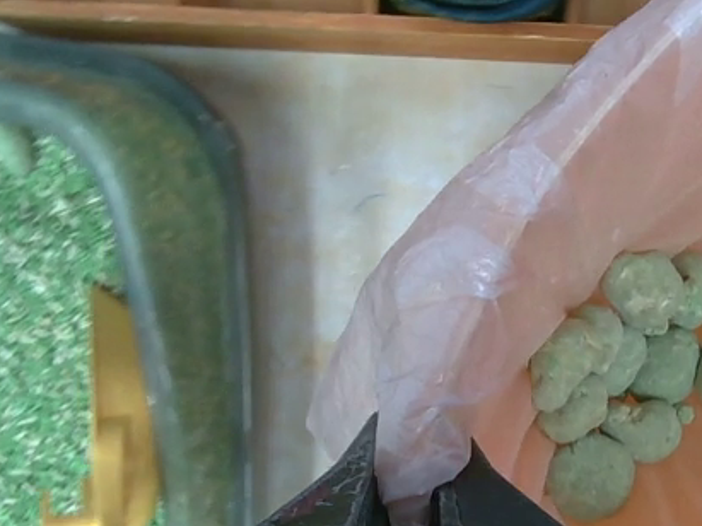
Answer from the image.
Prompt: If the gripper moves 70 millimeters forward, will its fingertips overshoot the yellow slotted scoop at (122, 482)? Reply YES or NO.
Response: YES

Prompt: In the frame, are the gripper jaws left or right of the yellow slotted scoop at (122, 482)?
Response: right

